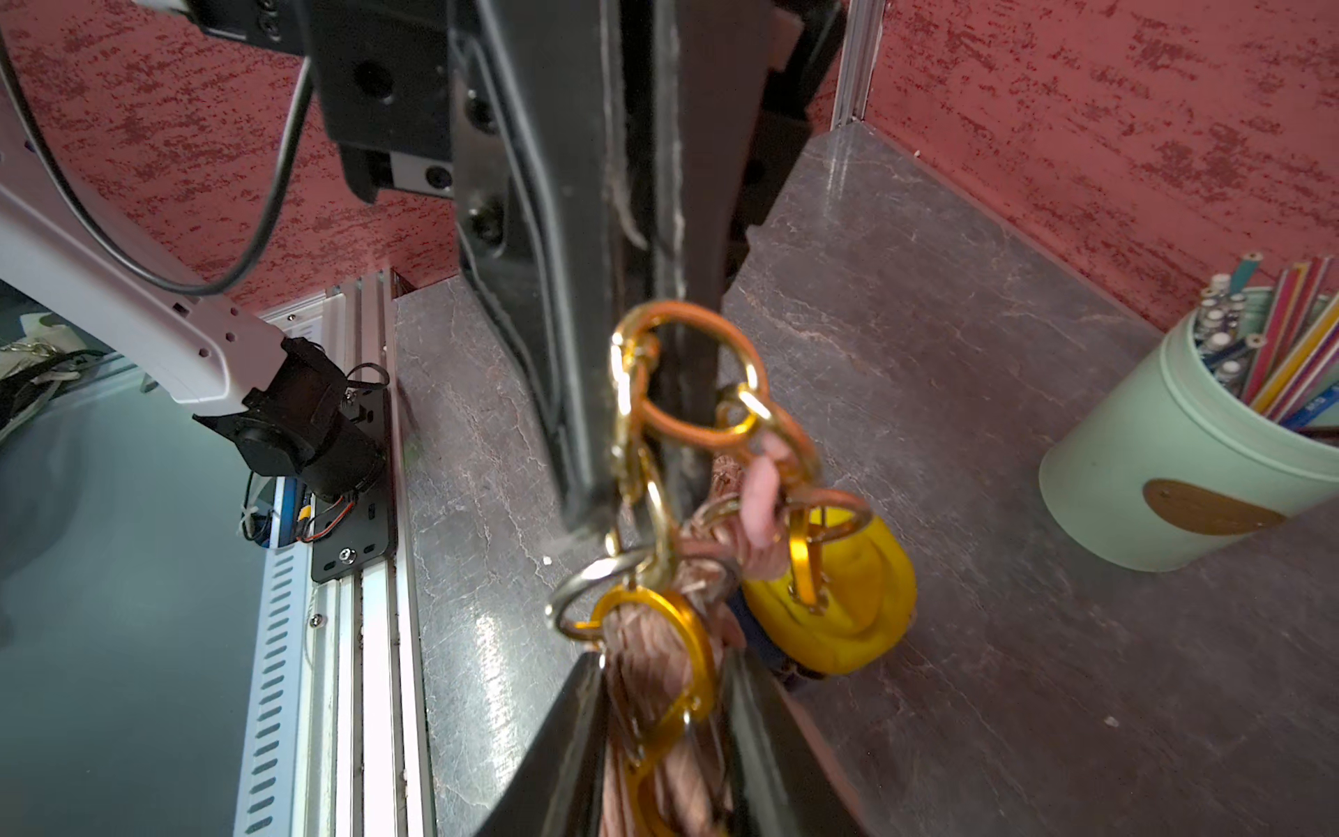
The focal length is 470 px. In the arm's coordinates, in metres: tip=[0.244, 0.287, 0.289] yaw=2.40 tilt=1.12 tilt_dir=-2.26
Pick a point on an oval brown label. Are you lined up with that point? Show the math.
Oval brown label: pixel (1212, 507)
Going straight down, the gripper lands at: (663, 677)
Offset right in the image ~ 0.296 m
Offset up in the image ~ 0.107 m
Image right, in the arm's axes = (cos(yaw), sin(yaw)) = (cos(2.40), sin(2.40)) = (-0.737, 0.675)
Image up, in the arm's axes = (-sin(yaw), cos(yaw)) = (-0.675, -0.737)
Move = offset right * image right + offset up * image up = 0.296 * (-0.737, 0.675) + 0.107 * (-0.675, -0.737) = (-0.290, 0.121) m
New position = tip + move = (0.244, 0.287) + (-0.290, 0.121) = (-0.046, 0.408) m
Length of the move = sqrt((-0.290)**2 + 0.121**2) = 0.314 m
Lined up (within 0.02 m)? 0.314 >= 0.02, so no
